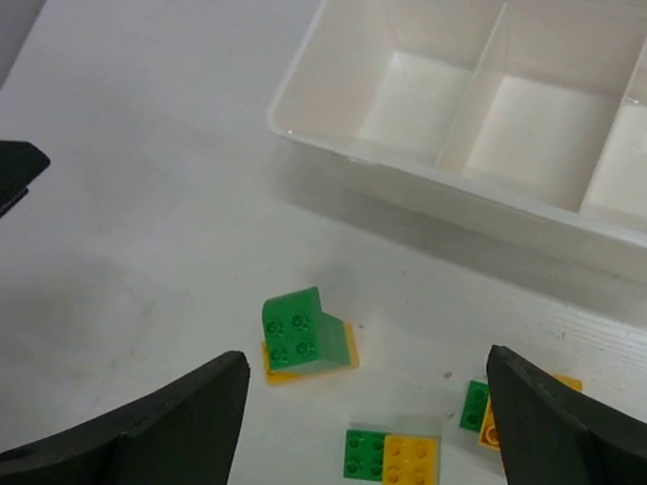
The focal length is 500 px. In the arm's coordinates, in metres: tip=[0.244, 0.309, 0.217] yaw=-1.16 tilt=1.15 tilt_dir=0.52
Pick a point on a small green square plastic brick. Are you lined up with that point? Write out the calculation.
Small green square plastic brick: at (477, 395)
Spot straight below the gripper: (450, 397)
Error right in the image ~ 0.019 m
Error up in the image ~ 0.001 m
Image right, in the arm's axes = (cos(yaw), sin(yaw)) = (cos(-1.16), sin(-1.16)) = (0.399, -0.917)
Image up, in the arm's axes = (-sin(yaw), cos(yaw)) = (0.917, 0.399)
Move = error right * image right + error up * image up = 0.019 * (0.399, -0.917) + 0.001 * (0.917, 0.399) = (0.008, -0.017) m
Goal = tip + move = (0.244, 0.309) + (0.008, -0.017) = (0.252, 0.292) m
Distance to move = sqrt(0.008**2 + (-0.017)**2) = 0.019 m
Lined up (within 0.02 m)? 0.019 < 0.02, so yes
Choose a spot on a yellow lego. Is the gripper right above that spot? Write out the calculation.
Yellow lego: at (411, 455)
Spot straight below the gripper: (450, 397)
Error right in the image ~ -0.022 m
Error up in the image ~ -0.035 m
Image right, in the arm's axes = (cos(yaw), sin(yaw)) = (cos(-1.16), sin(-1.16)) = (0.399, -0.917)
Image up, in the arm's axes = (-sin(yaw), cos(yaw)) = (0.917, 0.399)
Move = error right * image right + error up * image up = -0.022 * (0.399, -0.917) + (-0.035) * (0.917, 0.399) = (-0.041, 0.006) m
Goal = tip + move = (0.244, 0.309) + (-0.041, 0.006) = (0.203, 0.315) m
Distance to move = sqrt((-0.041)**2 + 0.006**2) = 0.041 m
Lined up (within 0.02 m)? 0.041 >= 0.02, so no
